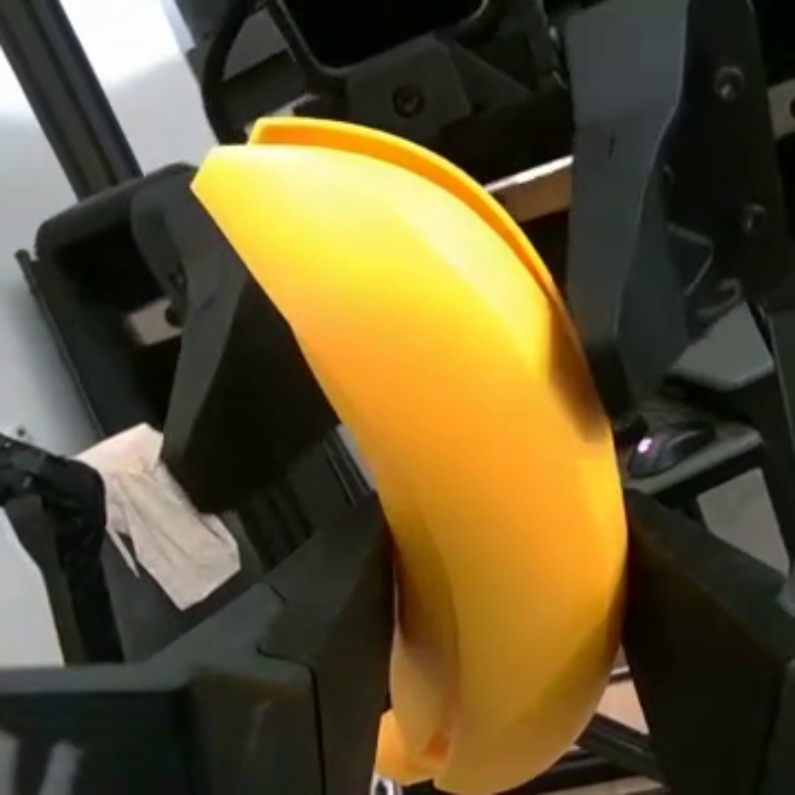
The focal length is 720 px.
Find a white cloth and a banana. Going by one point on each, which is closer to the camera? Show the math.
White cloth: at (179, 539), depth ~ 169.2 cm
Banana: at (391, 261), depth ~ 7.9 cm
Depths: 7.9 < 169.2
Closer to the camera: banana
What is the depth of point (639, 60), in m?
0.117
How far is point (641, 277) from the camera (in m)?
0.092
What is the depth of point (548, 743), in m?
0.097
